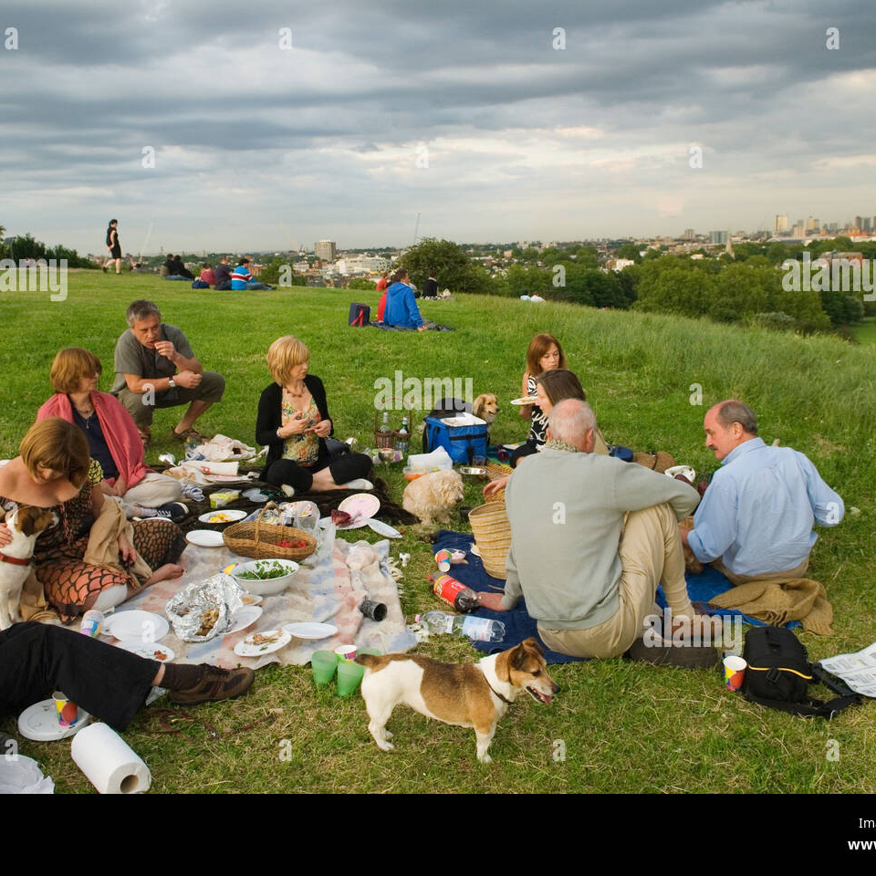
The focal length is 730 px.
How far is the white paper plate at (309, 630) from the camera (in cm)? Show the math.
Edges: (283, 628), (337, 628)
True size ≈ 34.8 cm
Apparent size = 337 − 283 = 54 px
Depth = focal length × true size / apparent size = 730 × 34.8 / 54 = 470.4 cm
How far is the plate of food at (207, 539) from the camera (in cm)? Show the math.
Edges: (185, 537), (223, 540)
True size ≈ 31.0 cm
Apparent size = √((223 − 185)² + (540 − 537)²) = 38 px
Depth = focal length × true size / apparent size = 730 × 31.0 / 38 = 595.5 cm
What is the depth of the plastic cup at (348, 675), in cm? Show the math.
Edges: (348, 659), (348, 697)
True size ≈ 21.2 cm
Apparent size = 697 − 659 = 38 px
Depth = focal length × true size / apparent size = 730 × 21.2 / 38 = 407.3 cm
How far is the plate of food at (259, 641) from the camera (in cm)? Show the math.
Edges: (234, 647), (291, 639)
True size ≈ 35.8 cm
Apparent size = √((291 − 234)² + (647 − 639)²) = 58 px
Depth = focal length × true size / apparent size = 730 × 35.8 / 58 = 450.6 cm
